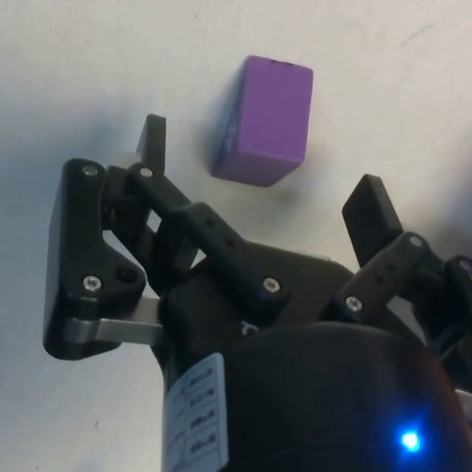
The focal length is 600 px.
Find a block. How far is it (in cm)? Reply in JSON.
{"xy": [265, 133], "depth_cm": 24.4}
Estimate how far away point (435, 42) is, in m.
0.249
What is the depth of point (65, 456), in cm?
40.7
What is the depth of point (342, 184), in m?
0.287
